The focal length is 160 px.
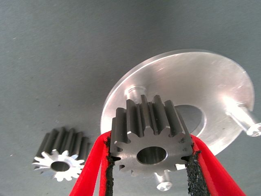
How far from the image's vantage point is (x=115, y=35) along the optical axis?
3.93 inches

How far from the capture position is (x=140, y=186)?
0.201 m

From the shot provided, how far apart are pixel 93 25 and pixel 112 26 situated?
12 mm

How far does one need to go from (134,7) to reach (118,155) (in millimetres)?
83

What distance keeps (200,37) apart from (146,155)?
8.5 centimetres

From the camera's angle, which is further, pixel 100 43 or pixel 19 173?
pixel 19 173

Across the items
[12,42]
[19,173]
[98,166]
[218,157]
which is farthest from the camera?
[218,157]

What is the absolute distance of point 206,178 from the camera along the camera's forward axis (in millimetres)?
68

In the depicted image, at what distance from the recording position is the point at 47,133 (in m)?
0.138

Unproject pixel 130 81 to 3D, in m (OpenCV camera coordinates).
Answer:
(-0.002, -0.012, 0.109)

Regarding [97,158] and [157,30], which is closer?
[97,158]

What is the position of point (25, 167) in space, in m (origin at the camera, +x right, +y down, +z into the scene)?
(-0.109, 0.068, 0.159)

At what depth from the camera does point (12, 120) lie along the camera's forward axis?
12.7 centimetres

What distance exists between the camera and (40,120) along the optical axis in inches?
5.11

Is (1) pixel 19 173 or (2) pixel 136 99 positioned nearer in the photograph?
(2) pixel 136 99

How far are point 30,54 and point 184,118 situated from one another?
0.128 m

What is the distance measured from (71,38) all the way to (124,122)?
6.2 cm

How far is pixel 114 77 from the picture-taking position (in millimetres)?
116

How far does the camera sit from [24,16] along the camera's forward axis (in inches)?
3.49

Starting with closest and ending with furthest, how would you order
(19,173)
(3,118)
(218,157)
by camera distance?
(3,118) < (19,173) < (218,157)

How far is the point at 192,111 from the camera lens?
0.451 feet

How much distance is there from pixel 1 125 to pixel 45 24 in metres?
0.093

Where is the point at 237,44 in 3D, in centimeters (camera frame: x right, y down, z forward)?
(7.5, -3.9, 11.3)
